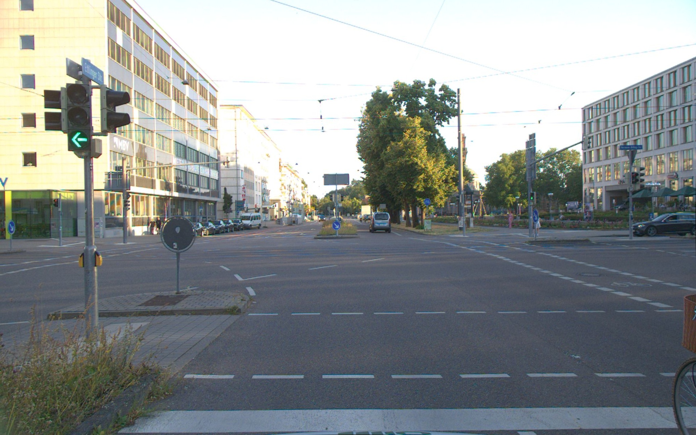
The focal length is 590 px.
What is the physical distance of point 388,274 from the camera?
15.7 m

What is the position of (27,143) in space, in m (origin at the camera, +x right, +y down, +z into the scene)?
(-29.10, -5.96, 52.14)

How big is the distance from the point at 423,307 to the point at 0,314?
24.9 feet

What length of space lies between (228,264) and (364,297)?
853cm

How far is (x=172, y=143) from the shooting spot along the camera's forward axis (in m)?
73.2

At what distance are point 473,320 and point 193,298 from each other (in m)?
5.17

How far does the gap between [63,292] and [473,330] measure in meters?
9.88

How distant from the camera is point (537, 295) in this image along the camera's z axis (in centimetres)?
1168

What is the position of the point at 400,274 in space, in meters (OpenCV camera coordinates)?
(1.26, 1.55, 15.79)

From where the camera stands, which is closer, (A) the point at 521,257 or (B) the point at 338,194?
(A) the point at 521,257

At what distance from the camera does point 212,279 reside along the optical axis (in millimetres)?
15184

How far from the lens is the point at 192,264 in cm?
1970

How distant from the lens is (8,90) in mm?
52130

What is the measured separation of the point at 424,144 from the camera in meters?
58.6

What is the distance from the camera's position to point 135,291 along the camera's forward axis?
13.2 metres

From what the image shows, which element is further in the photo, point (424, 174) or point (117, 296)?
point (424, 174)

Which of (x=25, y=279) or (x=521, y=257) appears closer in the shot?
(x=25, y=279)

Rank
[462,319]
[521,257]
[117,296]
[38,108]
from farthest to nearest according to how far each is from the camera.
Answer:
[38,108], [521,257], [117,296], [462,319]

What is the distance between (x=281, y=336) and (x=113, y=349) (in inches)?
125

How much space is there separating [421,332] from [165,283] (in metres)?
8.37

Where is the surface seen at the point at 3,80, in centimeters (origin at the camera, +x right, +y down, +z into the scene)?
(-3117, -1131, 5216)

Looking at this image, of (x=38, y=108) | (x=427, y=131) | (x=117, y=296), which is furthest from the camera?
(x=427, y=131)

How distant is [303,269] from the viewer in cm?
1719
